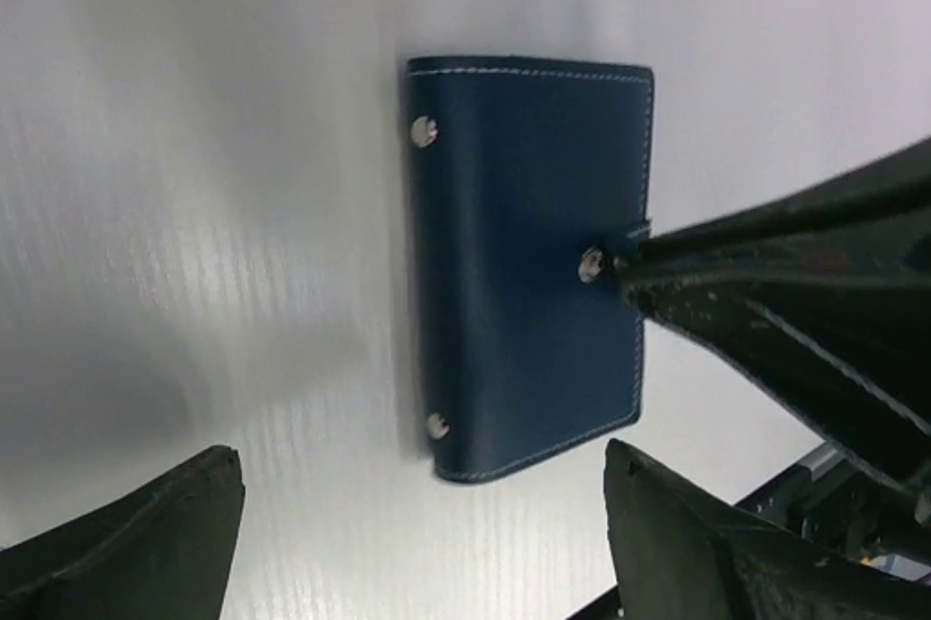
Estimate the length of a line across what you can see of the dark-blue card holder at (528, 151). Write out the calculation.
Actual size ≈ 10.5 cm
Opposite edges: (528, 59), (528, 464)
Size in pixels = 464 - 59 = 405 px
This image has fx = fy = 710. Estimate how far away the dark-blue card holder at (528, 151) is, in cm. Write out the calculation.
Distance = focal length × actual size / size in pixels = 710 × 10.5 / 405 = 18.4 cm
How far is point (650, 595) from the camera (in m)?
0.12
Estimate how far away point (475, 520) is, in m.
0.22
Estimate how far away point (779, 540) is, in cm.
9.3
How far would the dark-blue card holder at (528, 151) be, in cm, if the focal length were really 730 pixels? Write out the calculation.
Distance = focal length × actual size / size in pixels = 730 × 10.5 / 405 = 18.9 cm
